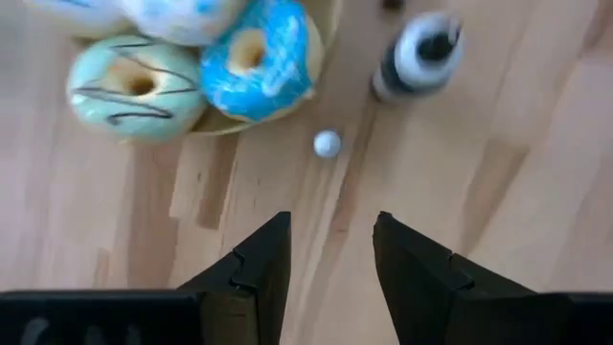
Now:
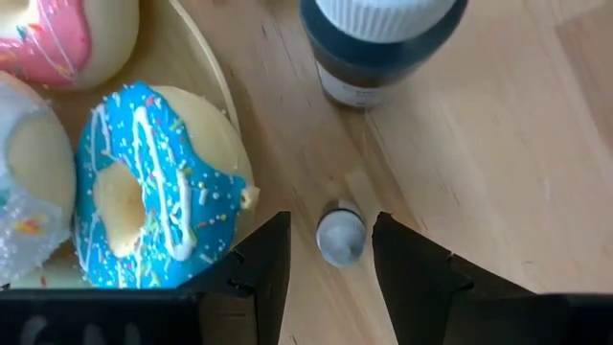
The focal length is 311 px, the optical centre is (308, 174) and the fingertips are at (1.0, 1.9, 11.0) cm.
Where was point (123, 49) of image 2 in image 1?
out of view
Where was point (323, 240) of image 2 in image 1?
[318, 141]
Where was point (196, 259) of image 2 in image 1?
[272, 102]
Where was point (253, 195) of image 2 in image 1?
[311, 94]
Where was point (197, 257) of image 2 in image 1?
[273, 102]
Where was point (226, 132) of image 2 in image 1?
[319, 57]
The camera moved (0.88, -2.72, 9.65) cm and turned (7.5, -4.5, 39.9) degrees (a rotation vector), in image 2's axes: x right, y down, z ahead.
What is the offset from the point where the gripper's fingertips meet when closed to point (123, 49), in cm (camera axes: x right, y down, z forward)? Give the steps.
In image 1: out of view, so can't triangulate
Estimated depth ≈ 12.1 cm
Right of the camera = (x - centre x) * depth / focal length = (123 - 308) * 12.1 / 311 = -7.2 cm
Down from the camera = (y - centre y) * depth / focal length = (49 - 174) * 12.1 / 311 = -4.9 cm
Offset = (right, down, depth) - fingertips = (-7.2, -4.9, 12.1) - (1.0, 1.9, 11.0) = (-8.2, -6.8, 1.1) cm
Between the fingers? no
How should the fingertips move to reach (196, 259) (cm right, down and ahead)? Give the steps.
In image 1: (272, 102)
Lens distortion: small
Corrected for the turn = (272, 102) rotated by (-7.5, 4.5, -39.9) degrees = (272, 172)
Shift in y = 172 - 259 = -87 px
Pixels from centre = 172 - 174 = -2 px
Depth = (focal length * move down - pixels from centre * move ahead) / shift = (311 * (-2.72) - (-2) * 9.65) / (-87) = (-845.92 - (-19.3)) / (-87) = -826.62 / (-87) = 9.5 cm
Right of the camera = (x - centre x) * depth / focal length = (196 - 308) * 9.5 / 311 = -3.4 cm
Down from the camera = (y - centre y) * depth / focal length = (259 - 174) * 9.5 / 311 = 2.6 cm
Offset = (right, down, depth) - fingertips = (-3.4, 2.6, 9.5) - (1.0, 1.9, 11.0) = (-4.4, 0.7, -1.5) cm
Between the fingers? maybe
